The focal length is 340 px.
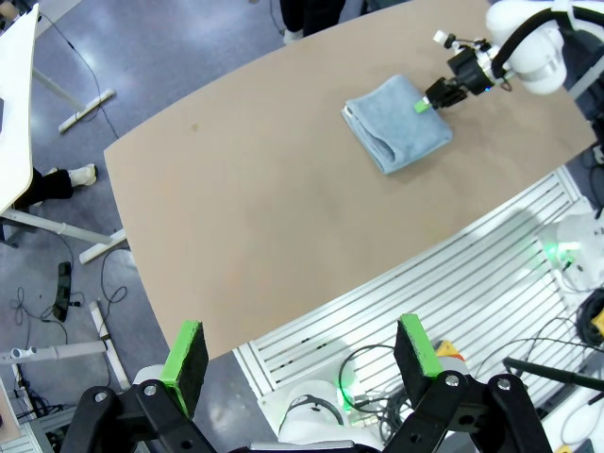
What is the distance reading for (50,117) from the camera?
1.968 meters

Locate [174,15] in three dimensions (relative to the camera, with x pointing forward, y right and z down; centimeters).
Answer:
(198.5, -90.9, -155.1)

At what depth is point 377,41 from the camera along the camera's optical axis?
0.760 m

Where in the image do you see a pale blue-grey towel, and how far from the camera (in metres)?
(396,124), 0.694 metres

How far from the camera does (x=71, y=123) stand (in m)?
1.875

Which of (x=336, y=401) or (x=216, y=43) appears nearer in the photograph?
(x=336, y=401)

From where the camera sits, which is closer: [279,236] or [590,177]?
[279,236]

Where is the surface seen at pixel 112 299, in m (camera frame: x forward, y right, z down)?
(1.648, -1.026, 0.365)

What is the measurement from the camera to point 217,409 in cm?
149.9

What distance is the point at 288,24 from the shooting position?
1.545 m

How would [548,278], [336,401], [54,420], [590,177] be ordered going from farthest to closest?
1. [590,177]
2. [54,420]
3. [548,278]
4. [336,401]

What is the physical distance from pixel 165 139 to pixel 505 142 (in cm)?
80.9

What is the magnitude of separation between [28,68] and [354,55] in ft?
4.131

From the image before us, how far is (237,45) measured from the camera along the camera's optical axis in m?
1.845

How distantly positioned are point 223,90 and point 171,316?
0.546 m

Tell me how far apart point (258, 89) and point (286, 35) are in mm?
1180

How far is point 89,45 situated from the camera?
81.16 inches

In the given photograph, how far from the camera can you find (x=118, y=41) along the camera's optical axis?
6.597ft
